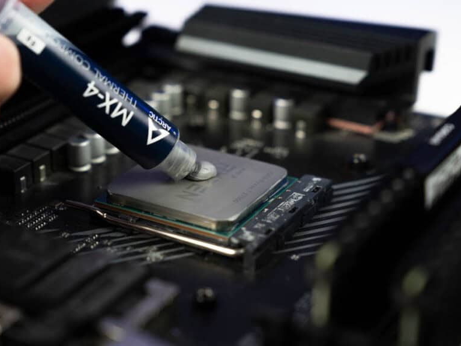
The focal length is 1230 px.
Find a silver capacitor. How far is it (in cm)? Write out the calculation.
Location: (78, 154)
Edges: (78, 135), (79, 172)
Apparent size = √((79 - 78)² + (172 - 135)²) = 37 px
Physical size ≈ 1.1 cm
Depth = focal length · physical size / apparent size = 1230 · 1.1 / 37 = 36.6 cm
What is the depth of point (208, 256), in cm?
32.6
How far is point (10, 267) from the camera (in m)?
0.291
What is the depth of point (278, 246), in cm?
32.9
